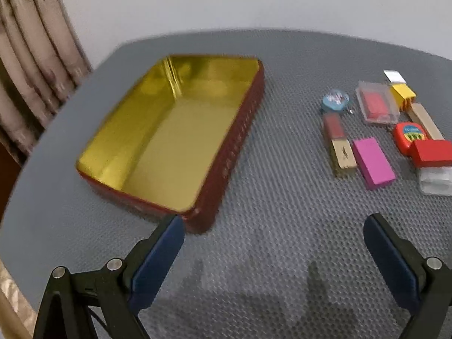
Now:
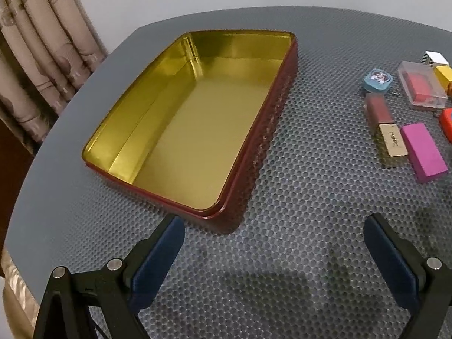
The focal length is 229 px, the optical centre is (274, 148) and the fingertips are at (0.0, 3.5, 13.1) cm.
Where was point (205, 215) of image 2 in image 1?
[183, 215]
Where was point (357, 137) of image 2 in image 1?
[314, 151]
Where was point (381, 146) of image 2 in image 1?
[334, 159]
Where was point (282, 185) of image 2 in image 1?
[248, 193]
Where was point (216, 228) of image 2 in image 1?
[192, 227]
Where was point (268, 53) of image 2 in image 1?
[238, 77]
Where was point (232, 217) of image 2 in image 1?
[205, 218]
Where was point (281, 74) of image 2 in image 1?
[248, 96]
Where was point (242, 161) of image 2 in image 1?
[213, 171]
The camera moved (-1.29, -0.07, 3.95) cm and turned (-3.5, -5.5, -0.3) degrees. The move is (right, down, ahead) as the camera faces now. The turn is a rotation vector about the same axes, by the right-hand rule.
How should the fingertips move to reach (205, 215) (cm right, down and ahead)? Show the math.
Match in image 1: (183, 215)
Lens distortion: too large to triangulate
Depth by eye ~ 14.6 cm
Right of the camera ~ -4.8 cm
Down from the camera ~ 4.6 cm
From the fingertips = (right, down, depth) - fingertips = (-4.8, 4.6, 14.6) - (0.0, 3.5, 13.1) = (-4.8, 1.1, 1.5) cm
Between the fingers? maybe
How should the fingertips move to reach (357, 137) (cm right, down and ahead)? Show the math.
Match in image 1: (314, 151)
Lens distortion: too large to triangulate
Depth by eye ~ 23.0 cm
Right of the camera ~ 8.7 cm
Down from the camera ~ -1.2 cm
From the fingertips = (right, down, depth) - fingertips = (8.7, -1.2, 23.0) - (0.0, 3.5, 13.1) = (8.7, -4.7, 9.9) cm
Between the fingers? no
